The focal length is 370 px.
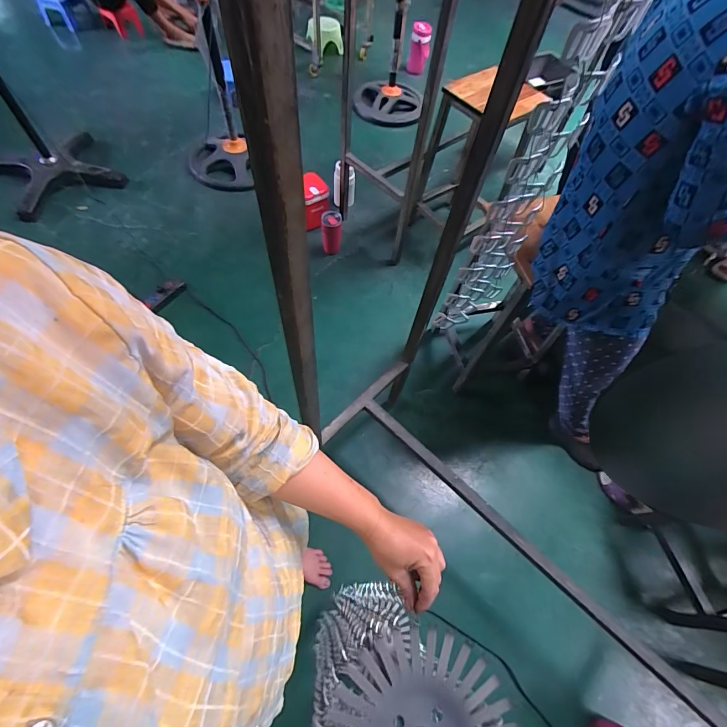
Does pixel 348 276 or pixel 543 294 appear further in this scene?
pixel 348 276

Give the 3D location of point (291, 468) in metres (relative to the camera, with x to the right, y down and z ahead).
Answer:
(-0.074, 0.109, 0.386)

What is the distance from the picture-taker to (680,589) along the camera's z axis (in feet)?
3.731

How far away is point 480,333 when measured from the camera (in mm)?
1487

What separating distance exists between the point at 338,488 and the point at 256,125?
0.357 meters

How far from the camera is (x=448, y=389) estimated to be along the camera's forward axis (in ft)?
4.600

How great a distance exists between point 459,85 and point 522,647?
5.968ft

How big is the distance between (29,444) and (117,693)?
0.400 feet

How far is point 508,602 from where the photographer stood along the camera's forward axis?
3.712 feet

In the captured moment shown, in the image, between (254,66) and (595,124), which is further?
(595,124)

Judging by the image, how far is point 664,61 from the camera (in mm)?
526

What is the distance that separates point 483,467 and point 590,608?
504 millimetres

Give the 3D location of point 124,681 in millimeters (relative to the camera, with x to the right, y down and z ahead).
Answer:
(-112, 149, 175)

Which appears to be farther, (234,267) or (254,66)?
(234,267)

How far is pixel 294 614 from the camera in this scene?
0.421 metres

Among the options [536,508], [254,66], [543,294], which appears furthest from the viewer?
[536,508]

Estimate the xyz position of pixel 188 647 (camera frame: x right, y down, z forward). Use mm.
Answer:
(-100, 163, 214)

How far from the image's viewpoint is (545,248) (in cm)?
81.8

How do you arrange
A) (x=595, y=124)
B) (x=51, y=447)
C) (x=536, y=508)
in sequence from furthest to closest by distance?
1. (x=536, y=508)
2. (x=595, y=124)
3. (x=51, y=447)

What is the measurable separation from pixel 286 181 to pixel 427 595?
45.6cm

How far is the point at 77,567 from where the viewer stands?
17.5 centimetres

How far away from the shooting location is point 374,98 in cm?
230.4

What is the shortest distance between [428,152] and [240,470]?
5.139 ft
